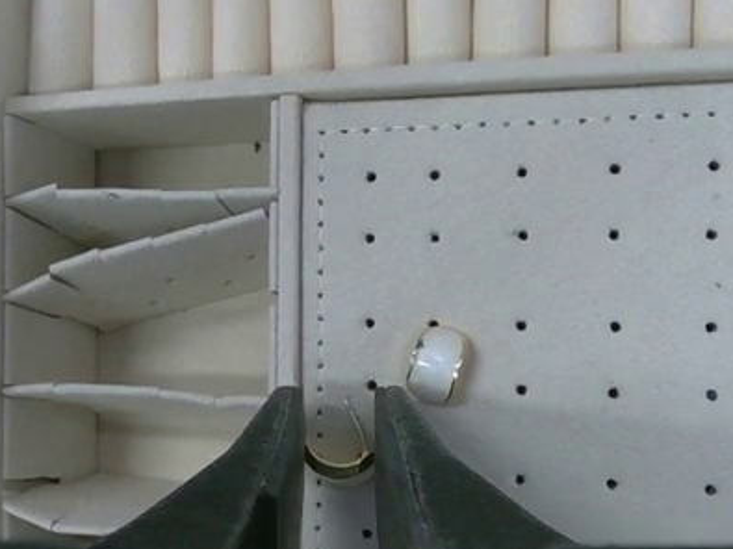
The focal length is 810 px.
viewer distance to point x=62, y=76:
17.3 centimeters
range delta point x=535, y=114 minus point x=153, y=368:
-4.8 centimeters
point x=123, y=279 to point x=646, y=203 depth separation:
2.8 centimeters
